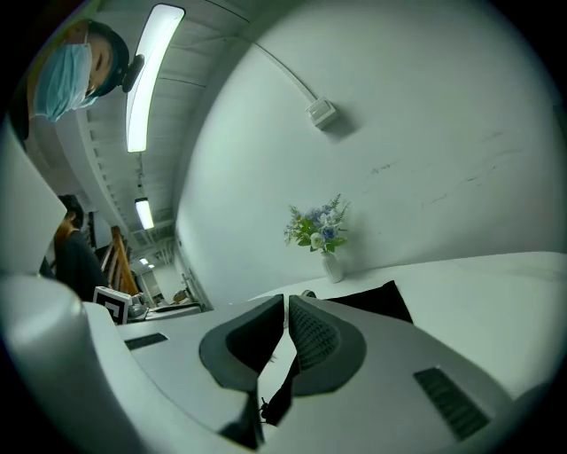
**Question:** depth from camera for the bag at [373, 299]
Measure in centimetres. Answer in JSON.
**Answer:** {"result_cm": 28.7}

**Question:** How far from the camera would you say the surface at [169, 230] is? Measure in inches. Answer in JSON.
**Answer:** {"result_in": 116.2}

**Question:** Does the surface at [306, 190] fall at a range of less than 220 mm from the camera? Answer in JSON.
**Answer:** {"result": false}

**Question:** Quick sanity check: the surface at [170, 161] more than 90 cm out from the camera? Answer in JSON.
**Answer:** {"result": true}

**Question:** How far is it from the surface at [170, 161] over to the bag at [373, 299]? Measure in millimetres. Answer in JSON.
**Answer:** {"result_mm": 2605}

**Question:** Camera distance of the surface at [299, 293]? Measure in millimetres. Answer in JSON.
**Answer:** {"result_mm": 540}

